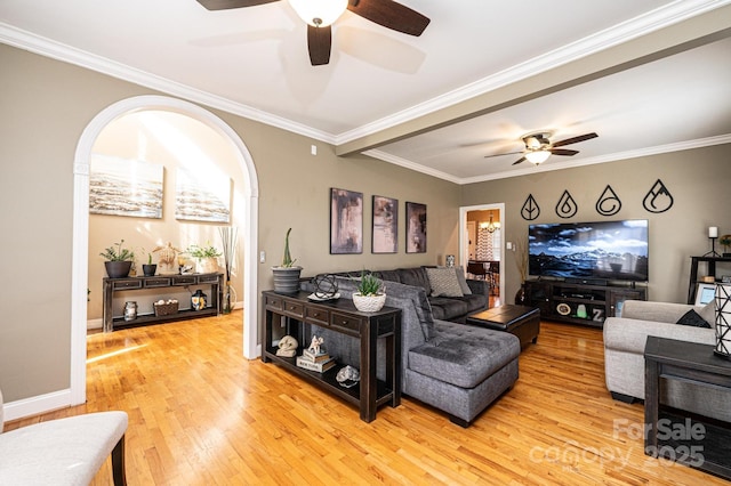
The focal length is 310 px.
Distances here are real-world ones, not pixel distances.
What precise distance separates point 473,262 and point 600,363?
5358 mm

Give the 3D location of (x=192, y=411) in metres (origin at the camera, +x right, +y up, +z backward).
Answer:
(-1.32, -1.29, -2.37)

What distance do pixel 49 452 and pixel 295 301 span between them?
6.19 feet

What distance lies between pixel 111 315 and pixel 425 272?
4716mm

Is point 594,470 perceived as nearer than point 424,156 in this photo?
Yes

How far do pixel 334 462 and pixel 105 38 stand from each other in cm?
338

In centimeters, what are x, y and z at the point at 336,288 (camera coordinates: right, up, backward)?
(-27, -42, -292)

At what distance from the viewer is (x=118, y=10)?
205cm

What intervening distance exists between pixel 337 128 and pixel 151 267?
11.7ft

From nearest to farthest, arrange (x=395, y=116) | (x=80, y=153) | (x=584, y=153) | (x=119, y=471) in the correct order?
(x=119, y=471), (x=80, y=153), (x=395, y=116), (x=584, y=153)

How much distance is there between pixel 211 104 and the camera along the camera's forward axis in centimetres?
321

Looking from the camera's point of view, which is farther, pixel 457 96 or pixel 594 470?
pixel 457 96

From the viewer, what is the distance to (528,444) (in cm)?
200

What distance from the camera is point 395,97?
3.17m

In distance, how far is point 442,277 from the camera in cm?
505

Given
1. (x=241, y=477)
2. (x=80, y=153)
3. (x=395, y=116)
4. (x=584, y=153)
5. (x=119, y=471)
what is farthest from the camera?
(x=584, y=153)

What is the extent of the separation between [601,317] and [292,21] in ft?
18.3

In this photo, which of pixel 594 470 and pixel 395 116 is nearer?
pixel 594 470

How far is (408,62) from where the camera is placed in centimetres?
256

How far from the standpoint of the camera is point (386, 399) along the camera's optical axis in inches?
94.9

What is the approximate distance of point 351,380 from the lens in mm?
2611

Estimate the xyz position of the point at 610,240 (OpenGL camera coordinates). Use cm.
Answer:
(383, 4, -486)

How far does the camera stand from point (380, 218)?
5.08 m
